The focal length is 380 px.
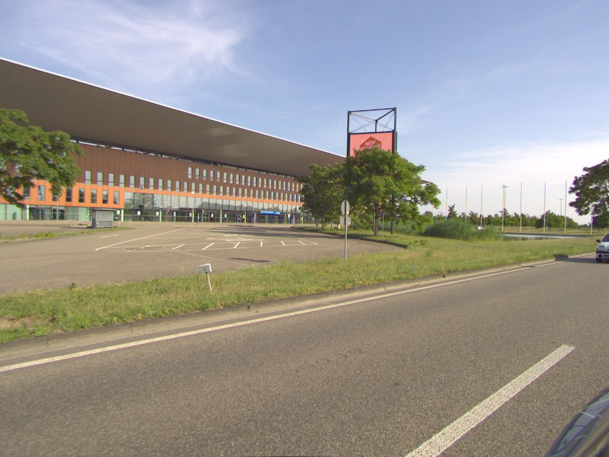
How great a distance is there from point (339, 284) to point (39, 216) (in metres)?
84.3

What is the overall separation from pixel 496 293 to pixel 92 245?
18.5 m

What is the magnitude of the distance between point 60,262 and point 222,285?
7.63 metres

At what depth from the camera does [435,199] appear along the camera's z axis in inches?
1518

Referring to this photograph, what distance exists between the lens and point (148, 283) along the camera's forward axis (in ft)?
27.7

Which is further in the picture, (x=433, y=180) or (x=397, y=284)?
(x=433, y=180)

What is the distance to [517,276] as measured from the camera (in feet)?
38.5

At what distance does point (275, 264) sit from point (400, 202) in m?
27.6

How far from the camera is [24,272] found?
10723 mm

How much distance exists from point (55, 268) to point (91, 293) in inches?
230

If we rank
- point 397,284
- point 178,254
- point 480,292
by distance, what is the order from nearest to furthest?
point 480,292
point 397,284
point 178,254

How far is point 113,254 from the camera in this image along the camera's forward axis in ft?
51.3

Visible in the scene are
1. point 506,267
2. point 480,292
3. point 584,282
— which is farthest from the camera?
point 506,267

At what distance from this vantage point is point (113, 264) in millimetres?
12715

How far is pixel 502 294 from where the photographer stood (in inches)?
335

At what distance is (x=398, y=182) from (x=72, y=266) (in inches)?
1202

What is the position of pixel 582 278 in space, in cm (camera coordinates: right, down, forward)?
(787, 137, 1112)

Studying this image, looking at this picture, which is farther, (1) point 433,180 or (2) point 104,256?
(1) point 433,180

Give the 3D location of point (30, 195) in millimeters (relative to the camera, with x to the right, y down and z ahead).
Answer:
(-54330, -6239, 72434)

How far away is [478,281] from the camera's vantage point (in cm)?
1063

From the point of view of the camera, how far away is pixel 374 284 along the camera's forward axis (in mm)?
8994

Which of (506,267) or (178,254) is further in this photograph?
(178,254)

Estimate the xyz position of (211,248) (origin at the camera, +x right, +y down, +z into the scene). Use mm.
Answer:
(-4830, 981, 19291)
